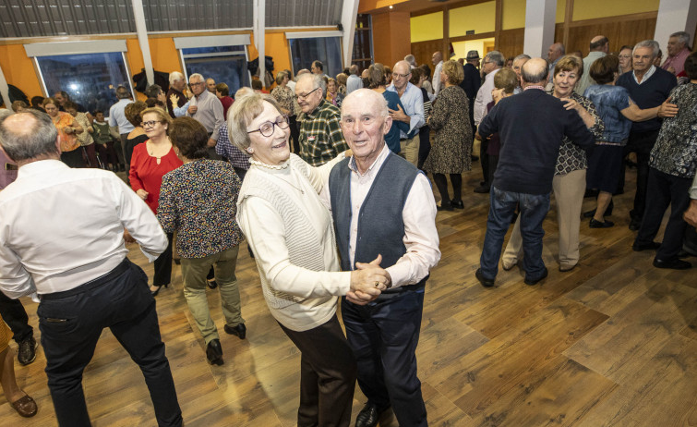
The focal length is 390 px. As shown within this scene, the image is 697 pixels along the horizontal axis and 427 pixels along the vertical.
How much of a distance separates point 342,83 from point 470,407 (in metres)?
6.68

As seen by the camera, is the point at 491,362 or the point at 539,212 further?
the point at 539,212

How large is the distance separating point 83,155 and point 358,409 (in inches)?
293

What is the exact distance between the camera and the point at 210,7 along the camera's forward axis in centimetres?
1050

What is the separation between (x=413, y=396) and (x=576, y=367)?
121 centimetres

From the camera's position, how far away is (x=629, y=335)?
2.43 m

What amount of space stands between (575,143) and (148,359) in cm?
288

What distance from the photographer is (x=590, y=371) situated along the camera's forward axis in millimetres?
2192

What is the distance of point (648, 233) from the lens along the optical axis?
334cm

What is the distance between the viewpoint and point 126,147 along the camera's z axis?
3.87 metres

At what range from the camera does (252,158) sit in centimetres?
147

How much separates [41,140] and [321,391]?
1450 mm

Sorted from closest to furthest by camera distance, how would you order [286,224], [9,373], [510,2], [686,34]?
[286,224] → [9,373] → [686,34] → [510,2]

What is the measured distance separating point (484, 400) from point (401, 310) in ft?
3.11

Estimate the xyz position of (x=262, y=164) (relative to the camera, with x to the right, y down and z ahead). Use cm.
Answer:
(-31, -18, 140)

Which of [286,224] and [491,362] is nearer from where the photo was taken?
[286,224]

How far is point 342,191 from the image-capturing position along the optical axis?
5.07 ft

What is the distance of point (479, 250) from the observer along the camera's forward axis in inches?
146

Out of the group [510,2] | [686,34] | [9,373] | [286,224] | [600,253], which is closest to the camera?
[286,224]

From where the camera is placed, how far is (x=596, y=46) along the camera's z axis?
5.04 meters

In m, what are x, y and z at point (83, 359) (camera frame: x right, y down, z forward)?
(-1.13, 0.63, 1.68)

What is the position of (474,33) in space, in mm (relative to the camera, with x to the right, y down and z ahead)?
(3685, -5234, 11443)
